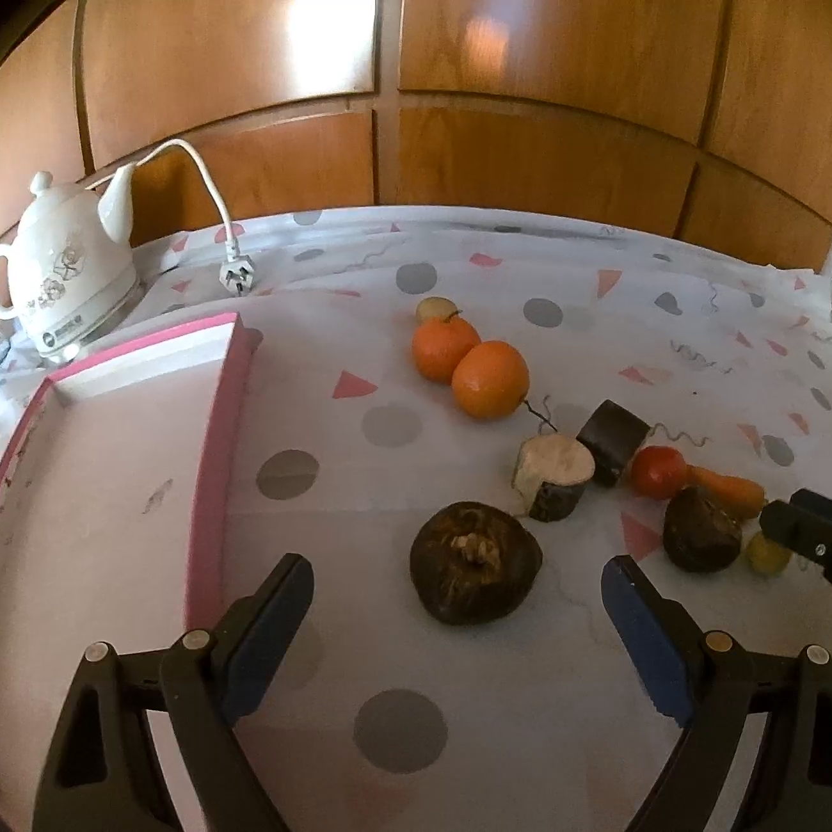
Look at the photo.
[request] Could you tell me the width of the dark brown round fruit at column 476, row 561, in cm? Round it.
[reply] 4 centimeters.
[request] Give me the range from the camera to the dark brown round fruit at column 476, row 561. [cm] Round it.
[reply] 13 centimeters.
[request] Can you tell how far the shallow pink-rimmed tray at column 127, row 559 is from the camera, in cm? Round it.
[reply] 13 centimeters.
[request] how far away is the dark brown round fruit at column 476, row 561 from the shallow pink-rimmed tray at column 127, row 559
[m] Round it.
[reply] 0.16 meters.
